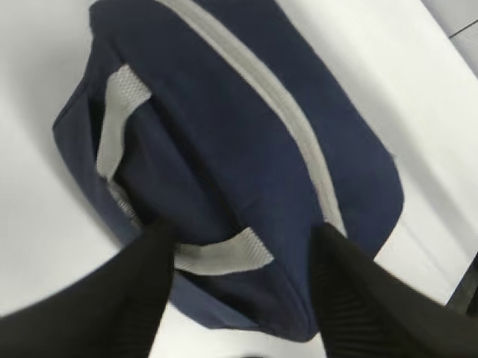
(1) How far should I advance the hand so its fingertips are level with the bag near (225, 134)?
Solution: 2.9 in.
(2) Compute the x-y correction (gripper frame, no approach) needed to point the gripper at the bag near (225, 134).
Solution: 0.4 in to the left, 0.9 in up.
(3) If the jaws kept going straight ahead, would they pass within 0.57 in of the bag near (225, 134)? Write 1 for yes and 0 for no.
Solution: 0
